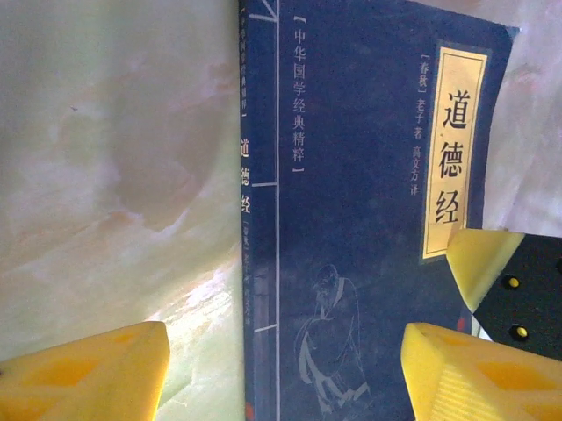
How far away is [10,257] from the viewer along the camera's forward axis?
0.081m

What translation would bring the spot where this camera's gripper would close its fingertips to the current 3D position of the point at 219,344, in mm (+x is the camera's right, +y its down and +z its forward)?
(-22, 16, 22)

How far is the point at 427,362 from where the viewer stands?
0.079m

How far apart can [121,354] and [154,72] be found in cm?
7.1

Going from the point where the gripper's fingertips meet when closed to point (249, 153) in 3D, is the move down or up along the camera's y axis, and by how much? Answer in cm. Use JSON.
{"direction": "up", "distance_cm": 4.8}

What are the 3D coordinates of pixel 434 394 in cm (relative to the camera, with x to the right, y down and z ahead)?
(3.4, 4.1, 7.6)

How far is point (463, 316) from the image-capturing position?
0.183 metres

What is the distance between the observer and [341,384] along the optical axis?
0.143 m

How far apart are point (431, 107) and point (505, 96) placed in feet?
0.321

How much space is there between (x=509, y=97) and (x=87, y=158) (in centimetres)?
23.2

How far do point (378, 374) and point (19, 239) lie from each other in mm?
145

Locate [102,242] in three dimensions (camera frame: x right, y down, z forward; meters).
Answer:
(-0.048, 0.009, 0.092)

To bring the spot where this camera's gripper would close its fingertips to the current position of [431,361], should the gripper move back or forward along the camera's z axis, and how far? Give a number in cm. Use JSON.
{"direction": "back", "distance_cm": 1.8}

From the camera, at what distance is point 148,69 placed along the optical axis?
9.2 cm

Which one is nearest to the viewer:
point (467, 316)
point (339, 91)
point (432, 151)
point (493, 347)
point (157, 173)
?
point (493, 347)

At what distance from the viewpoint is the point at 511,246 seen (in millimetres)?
127

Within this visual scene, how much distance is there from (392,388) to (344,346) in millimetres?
44

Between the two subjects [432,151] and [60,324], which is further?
[432,151]

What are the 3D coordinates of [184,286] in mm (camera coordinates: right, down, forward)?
(-30, 24, 107)

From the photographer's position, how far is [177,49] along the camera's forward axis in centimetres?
9.6

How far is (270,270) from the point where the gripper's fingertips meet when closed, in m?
0.024

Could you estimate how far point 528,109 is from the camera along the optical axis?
0.226 metres

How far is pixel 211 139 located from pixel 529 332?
0.126 m

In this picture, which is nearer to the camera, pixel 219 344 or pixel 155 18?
pixel 155 18

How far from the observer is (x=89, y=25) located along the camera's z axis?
3.28 inches

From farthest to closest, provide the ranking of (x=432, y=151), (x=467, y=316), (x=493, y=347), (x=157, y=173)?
(x=467, y=316)
(x=432, y=151)
(x=157, y=173)
(x=493, y=347)

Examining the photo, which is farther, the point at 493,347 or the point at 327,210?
the point at 327,210
